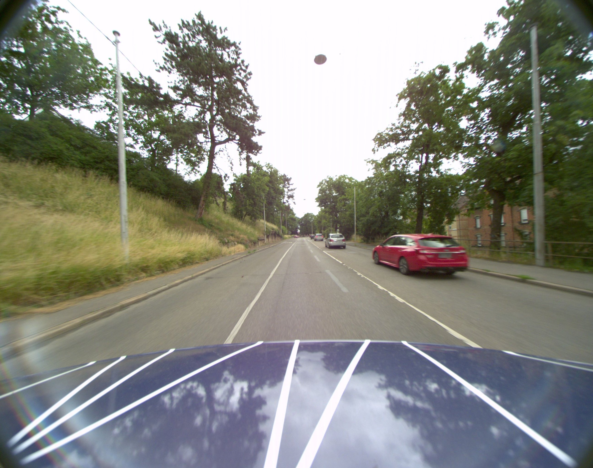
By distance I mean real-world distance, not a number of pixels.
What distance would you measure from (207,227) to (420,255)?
19.6 meters

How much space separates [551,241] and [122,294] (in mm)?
15482

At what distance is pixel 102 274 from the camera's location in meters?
6.07

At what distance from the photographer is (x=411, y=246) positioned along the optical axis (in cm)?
755

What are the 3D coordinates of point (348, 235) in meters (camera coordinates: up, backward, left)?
(0.08, -39.83, -9.69)

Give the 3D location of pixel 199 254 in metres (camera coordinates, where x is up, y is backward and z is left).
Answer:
(-1.02, -11.86, 5.58)

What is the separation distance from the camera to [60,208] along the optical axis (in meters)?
11.0

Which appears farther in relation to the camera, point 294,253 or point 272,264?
point 294,253

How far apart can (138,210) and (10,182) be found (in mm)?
5855

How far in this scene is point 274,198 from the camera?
134 ft

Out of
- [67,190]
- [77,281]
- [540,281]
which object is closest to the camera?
[77,281]

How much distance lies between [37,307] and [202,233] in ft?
47.9

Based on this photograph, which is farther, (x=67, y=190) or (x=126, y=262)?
(x=67, y=190)

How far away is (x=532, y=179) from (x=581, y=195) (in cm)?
194

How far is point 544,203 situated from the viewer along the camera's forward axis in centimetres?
806

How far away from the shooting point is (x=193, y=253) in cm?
1080

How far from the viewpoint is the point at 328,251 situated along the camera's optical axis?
19576 mm

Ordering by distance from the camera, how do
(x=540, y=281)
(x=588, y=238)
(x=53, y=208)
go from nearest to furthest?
(x=540, y=281), (x=588, y=238), (x=53, y=208)

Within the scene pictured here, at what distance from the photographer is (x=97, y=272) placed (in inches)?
235

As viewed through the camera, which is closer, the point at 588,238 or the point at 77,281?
the point at 77,281

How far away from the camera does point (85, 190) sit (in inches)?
547

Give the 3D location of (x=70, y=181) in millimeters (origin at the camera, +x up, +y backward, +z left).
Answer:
(3846, -14567, 15903)

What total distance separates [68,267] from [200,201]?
20.5m
